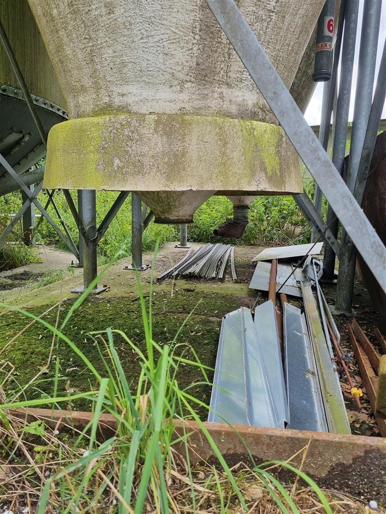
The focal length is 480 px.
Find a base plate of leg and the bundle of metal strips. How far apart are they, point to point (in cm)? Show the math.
Base plate of leg: at (92, 291), depth ≈ 317.7 cm
Bundle of metal strips: at (204, 263), depth ≈ 424.4 cm
Difference in the image plane ≈ 79.4 cm
Depth difference = 424.4 − 317.7 = 106.7 cm
Total distance = √(difference in the image plane² + depth difference²) = √(79.4² + 106.7²) = 133.0 cm
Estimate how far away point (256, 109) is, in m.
1.877
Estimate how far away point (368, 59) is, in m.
2.585
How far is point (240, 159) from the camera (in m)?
1.775
